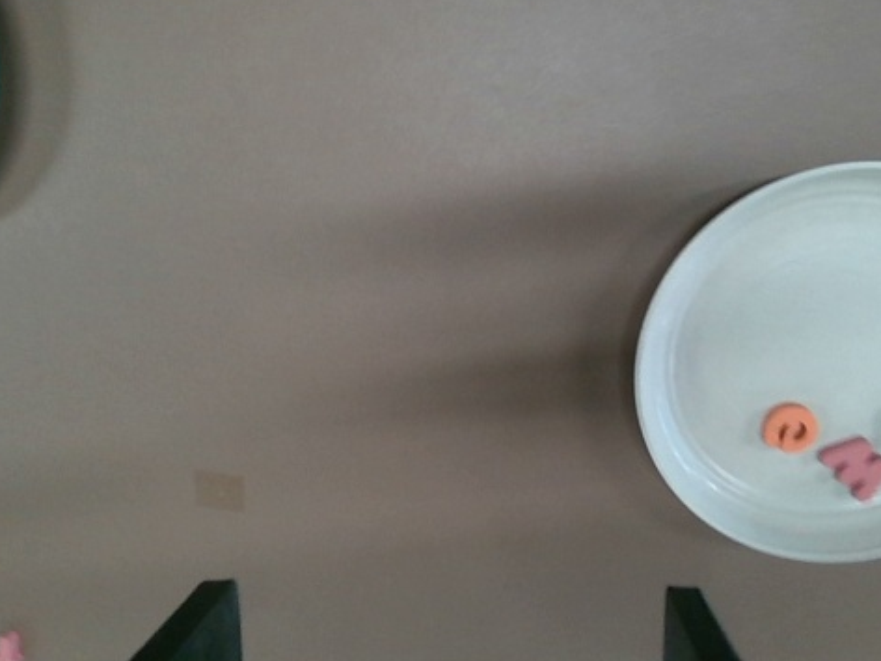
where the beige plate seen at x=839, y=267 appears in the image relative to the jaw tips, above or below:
Above.
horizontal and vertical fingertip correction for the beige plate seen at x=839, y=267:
17.3 cm to the right / 7.1 cm up.
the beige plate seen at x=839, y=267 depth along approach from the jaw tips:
19.0 cm.
